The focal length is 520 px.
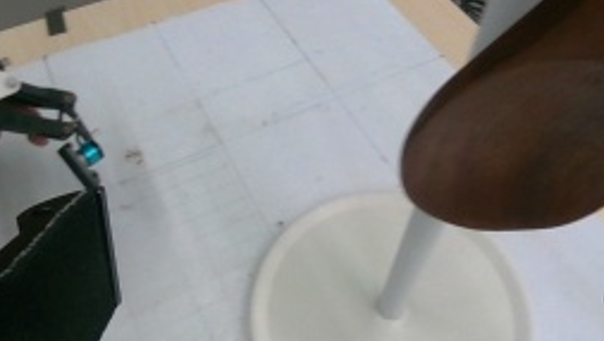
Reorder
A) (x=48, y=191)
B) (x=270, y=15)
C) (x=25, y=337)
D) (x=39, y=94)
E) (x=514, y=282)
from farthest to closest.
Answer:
(x=270, y=15) > (x=48, y=191) > (x=514, y=282) > (x=39, y=94) > (x=25, y=337)

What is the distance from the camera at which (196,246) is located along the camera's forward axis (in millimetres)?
427

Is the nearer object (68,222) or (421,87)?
(68,222)

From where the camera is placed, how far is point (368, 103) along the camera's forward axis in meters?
0.518

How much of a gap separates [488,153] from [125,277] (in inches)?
12.91

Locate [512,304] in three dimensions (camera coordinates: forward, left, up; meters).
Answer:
(0.385, -0.158, -0.100)

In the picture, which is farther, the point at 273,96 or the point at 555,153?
the point at 273,96

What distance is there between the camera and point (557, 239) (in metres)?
0.429

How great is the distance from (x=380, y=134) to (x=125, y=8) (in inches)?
14.03

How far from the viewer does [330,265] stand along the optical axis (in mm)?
405

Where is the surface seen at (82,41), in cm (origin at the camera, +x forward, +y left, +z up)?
(59.7, 25.1, 14.7)

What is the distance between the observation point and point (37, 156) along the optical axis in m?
0.482

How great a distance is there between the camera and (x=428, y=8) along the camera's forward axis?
612mm

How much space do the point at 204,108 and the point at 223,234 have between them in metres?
0.145

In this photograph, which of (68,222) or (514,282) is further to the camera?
(514,282)

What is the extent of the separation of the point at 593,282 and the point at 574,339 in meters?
0.054

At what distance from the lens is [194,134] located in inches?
19.51

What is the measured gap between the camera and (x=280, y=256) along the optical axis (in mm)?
409

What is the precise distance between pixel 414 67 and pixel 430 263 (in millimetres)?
232

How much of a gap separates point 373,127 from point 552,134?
347 mm

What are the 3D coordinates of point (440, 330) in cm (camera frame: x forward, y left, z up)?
(37.3, -10.1, -11.6)

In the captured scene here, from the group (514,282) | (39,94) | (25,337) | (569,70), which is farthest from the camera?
(514,282)

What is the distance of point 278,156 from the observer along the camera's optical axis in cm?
48.1
